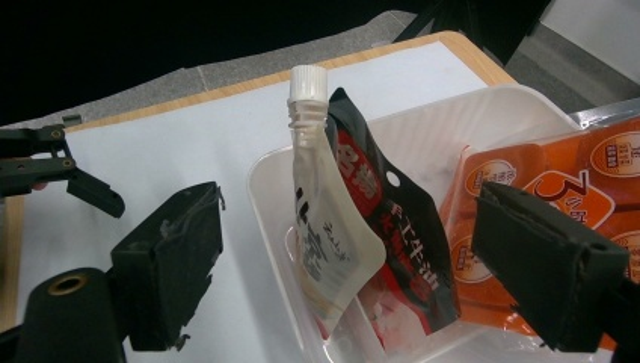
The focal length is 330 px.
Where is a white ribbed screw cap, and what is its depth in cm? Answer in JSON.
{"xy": [307, 89], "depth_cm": 13.7}
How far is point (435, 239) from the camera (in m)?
0.129
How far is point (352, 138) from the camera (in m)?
0.171
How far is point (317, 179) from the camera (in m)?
0.128
